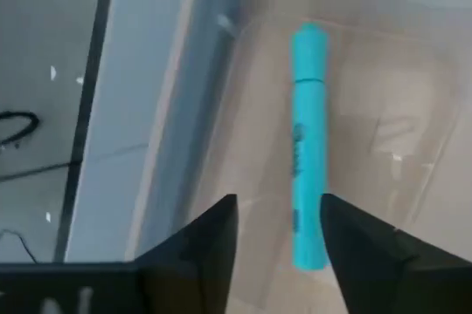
the teal marker left/right of gripper = right
the teal marker forward separation from fingertips along the approach axis = 2 cm
Image vertical correction to aim the fingers at the teal marker = up
